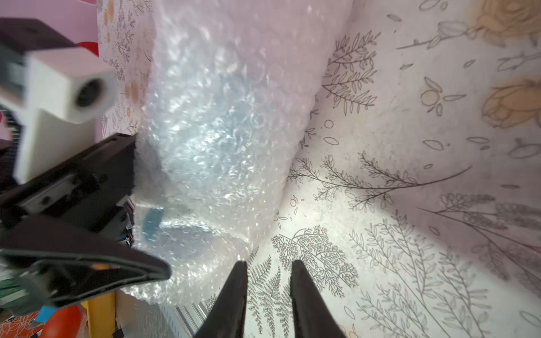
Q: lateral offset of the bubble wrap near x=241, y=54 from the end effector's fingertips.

11mm to the left or so.

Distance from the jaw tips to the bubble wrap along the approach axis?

Approximately 22mm.

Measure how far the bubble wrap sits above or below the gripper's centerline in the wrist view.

91mm up in the tool frame.

